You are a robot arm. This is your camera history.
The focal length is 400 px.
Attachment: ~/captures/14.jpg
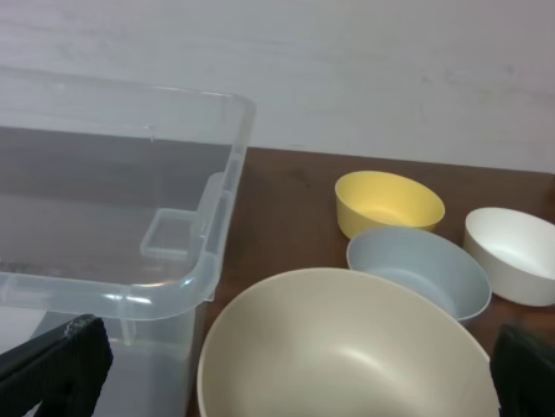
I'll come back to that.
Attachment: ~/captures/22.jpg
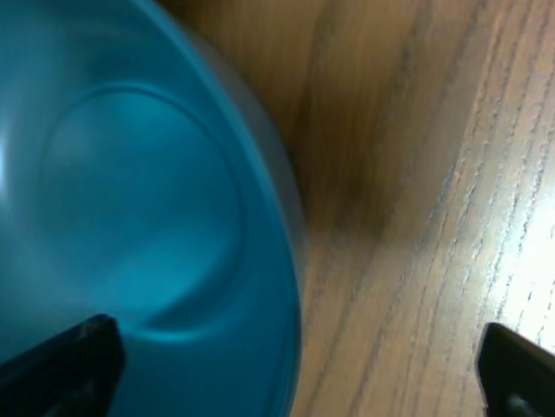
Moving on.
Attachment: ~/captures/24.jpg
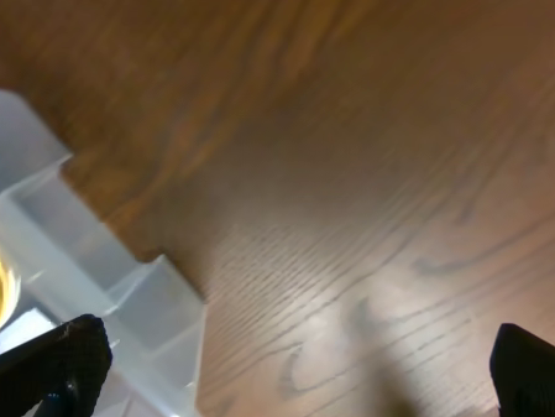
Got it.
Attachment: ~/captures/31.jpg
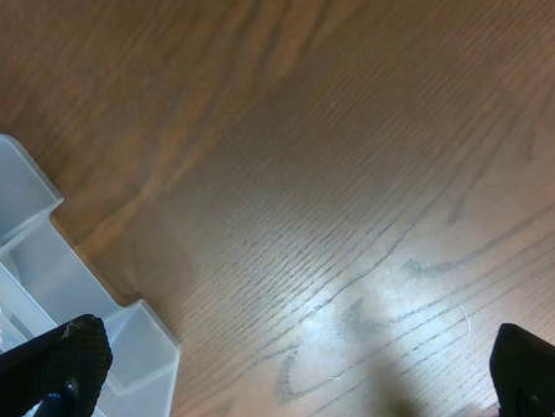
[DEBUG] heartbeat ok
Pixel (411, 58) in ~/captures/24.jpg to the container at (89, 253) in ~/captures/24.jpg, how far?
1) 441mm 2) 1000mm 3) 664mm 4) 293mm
4)
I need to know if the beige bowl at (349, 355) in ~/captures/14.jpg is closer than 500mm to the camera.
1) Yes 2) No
1)
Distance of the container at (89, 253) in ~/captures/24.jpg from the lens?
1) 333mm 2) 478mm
1)
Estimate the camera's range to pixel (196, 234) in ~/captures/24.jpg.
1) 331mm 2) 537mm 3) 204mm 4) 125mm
1)
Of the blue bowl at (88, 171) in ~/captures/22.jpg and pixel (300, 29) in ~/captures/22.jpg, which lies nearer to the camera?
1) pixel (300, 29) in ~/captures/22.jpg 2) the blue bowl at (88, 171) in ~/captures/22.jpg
1)
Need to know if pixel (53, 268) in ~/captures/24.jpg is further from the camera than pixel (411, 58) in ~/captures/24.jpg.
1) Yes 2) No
2)
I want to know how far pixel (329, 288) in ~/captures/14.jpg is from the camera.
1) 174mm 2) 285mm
2)
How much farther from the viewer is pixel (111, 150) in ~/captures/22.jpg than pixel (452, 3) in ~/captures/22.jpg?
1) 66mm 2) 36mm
2)
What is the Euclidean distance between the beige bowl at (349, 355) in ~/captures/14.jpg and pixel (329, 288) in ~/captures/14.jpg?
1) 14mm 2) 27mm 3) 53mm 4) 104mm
3)
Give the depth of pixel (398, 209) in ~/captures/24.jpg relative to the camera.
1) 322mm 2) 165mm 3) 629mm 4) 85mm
1)
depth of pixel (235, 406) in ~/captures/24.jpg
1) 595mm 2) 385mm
2)
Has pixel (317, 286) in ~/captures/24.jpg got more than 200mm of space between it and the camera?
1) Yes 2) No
1)
